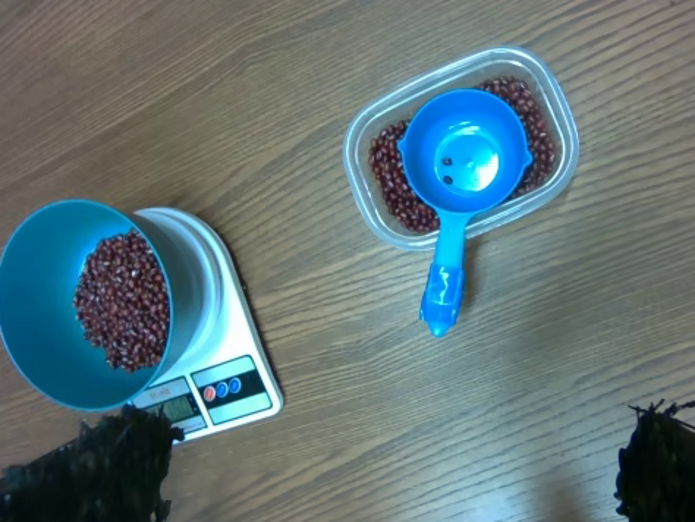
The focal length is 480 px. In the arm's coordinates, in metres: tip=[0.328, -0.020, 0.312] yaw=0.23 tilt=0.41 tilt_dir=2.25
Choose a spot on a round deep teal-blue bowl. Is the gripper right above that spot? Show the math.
Round deep teal-blue bowl: pixel (59, 361)
Going straight down, the gripper lands at: (471, 279)
Gap right in the picture ≈ -0.348 m
Gap up in the picture ≈ -0.075 m
Picture right, in the arm's axes = (cos(yaw), sin(yaw)) = (cos(0.23), sin(0.23)) = (0.974, 0.228)
Picture up, in the arm's axes = (-sin(yaw), cos(yaw)) = (-0.228, 0.974)
Move = gap right · picture right + gap up · picture up = -0.348 · (0.974, 0.228) + (-0.075) · (-0.228, 0.974) = (-0.322, -0.152) m
Goal = tip + move = (0.328, -0.020) + (-0.322, -0.152) = (0.006, -0.172) m
Length of the move = √((-0.322)² + (-0.152)²) = 0.356 m
Lined up (within 0.02 m)? 0.356 ≥ 0.02, so no
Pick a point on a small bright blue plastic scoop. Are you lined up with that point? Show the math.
Small bright blue plastic scoop: pixel (462, 145)
Going straight down, the gripper lands at: (471, 279)
Gap right in the picture ≈ -0.008 m
Gap up in the picture ≈ 0.108 m
Picture right, in the arm's axes = (cos(yaw), sin(yaw)) = (cos(0.23), sin(0.23)) = (0.974, 0.228)
Picture up, in the arm's axes = (-sin(yaw), cos(yaw)) = (-0.228, 0.974)
Move = gap right · picture right + gap up · picture up = -0.008 · (0.974, 0.228) + 0.108 · (-0.228, 0.974) = (-0.032, 0.103) m
Goal = tip + move = (0.328, -0.020) + (-0.032, 0.103) = (0.296, 0.083) m
Length of the move = √((-0.032)² + 0.103²) = 0.108 m
Lined up (within 0.02 m)? 0.108 ≥ 0.02, so no
